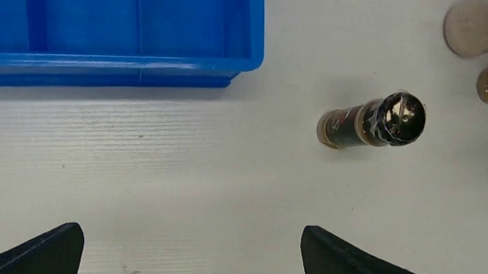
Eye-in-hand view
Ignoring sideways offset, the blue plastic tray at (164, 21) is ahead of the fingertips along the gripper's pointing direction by 0.254 m.
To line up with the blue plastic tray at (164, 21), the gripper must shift left.
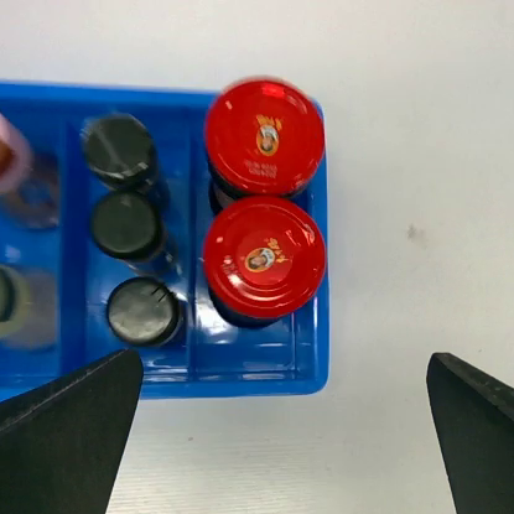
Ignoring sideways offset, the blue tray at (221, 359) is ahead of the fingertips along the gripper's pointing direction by 0.128 m.
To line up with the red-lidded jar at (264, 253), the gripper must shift left.
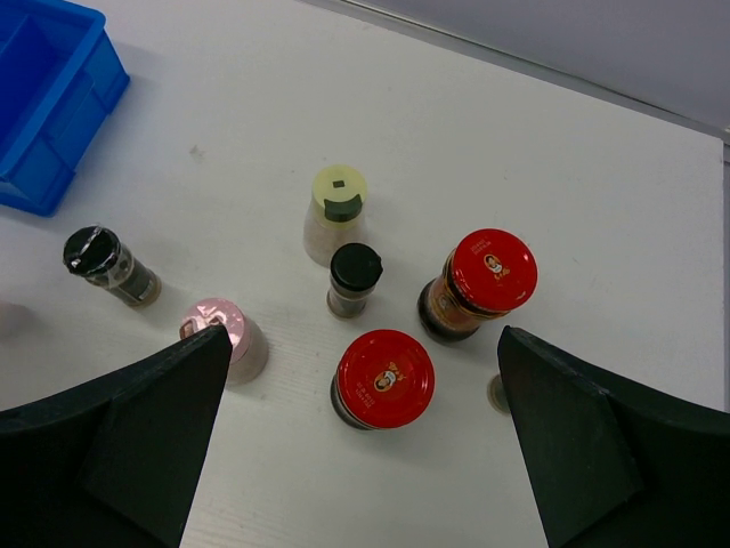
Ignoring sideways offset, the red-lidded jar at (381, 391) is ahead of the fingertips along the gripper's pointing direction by 0.053 m.
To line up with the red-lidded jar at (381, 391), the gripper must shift right.
